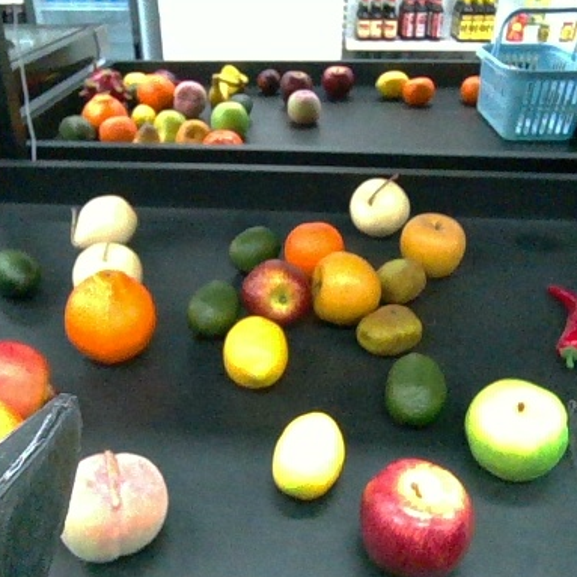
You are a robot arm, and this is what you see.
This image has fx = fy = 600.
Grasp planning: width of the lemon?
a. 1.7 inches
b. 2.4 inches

b. 2.4 inches

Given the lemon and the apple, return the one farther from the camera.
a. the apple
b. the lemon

b. the lemon

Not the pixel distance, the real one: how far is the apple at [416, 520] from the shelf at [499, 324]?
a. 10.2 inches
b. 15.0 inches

b. 15.0 inches

